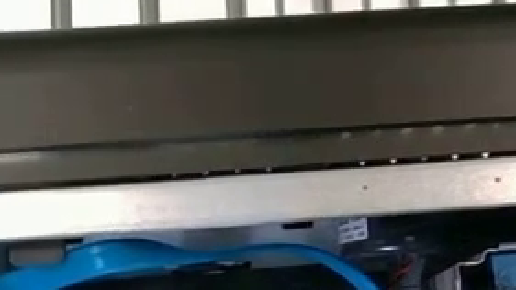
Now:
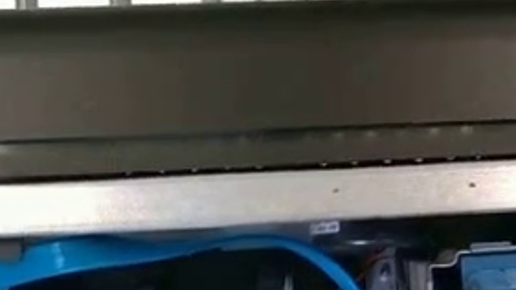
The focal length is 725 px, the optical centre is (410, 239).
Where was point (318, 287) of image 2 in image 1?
out of view
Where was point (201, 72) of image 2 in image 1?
[235, 79]
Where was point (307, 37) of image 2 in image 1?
[335, 44]
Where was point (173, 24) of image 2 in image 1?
[209, 37]
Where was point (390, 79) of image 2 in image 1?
[415, 81]
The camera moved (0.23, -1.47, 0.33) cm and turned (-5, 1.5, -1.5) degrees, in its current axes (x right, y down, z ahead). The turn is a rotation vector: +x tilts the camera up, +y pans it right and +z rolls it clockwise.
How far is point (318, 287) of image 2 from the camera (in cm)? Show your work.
In image 1: out of view, so can't triangulate
Estimated depth ≈ 21.5 cm
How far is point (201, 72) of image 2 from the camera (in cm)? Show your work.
In image 1: (235, 79)
Lens distortion: small
Without the rotation = (235, 79) rotated by (5, -1.5, 1.5) degrees = (216, 5)
Parallax in y = 5 − 72 = -67 px
Pixels from centre = 5 − 239 = -234 px
Depth = (focal length × move down − pixels from centre × move ahead) / parallax = (725 × (-1.47) − (-234) × 0.33) / (-67) = (-1065.75 − (-77.22)) / (-67) = -988.53 / (-67) = 14.8 cm
